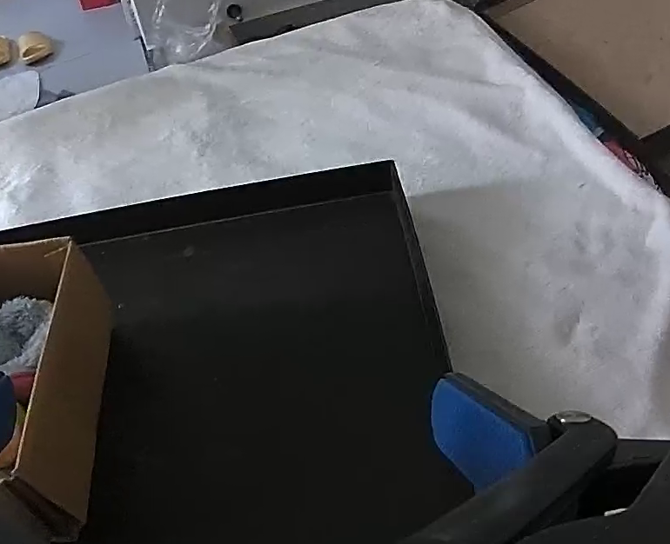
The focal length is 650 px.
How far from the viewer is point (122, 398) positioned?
42.0 centimetres

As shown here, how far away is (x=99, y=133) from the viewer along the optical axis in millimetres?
662

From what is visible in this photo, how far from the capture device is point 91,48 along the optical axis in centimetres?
171.5

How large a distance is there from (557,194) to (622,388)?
18.6 centimetres

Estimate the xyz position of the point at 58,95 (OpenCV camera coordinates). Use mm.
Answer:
(-718, -464, 1550)

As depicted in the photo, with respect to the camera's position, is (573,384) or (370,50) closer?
(573,384)

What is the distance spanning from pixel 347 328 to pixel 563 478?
36.7cm

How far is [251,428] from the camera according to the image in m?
0.398

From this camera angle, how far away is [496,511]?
71 mm

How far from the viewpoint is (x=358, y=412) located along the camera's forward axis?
0.399m

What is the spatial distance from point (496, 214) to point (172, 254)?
0.854 feet

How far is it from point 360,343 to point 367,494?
110 mm

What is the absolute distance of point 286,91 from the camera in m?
0.664

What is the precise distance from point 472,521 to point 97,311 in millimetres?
380

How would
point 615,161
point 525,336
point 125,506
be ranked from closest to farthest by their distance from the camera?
point 125,506
point 525,336
point 615,161

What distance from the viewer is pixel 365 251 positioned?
19.28 inches

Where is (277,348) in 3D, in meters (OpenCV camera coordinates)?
(-0.039, 0.052, 0.439)

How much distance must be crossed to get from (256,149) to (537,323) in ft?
1.044

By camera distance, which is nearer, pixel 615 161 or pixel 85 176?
pixel 615 161

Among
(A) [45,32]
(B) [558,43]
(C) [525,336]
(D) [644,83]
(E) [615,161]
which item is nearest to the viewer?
(C) [525,336]

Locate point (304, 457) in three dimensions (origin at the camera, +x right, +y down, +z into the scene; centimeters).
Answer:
(-1.6, 11.2, 38.1)

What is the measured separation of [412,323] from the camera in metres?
0.442

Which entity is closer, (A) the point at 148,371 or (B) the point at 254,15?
(A) the point at 148,371
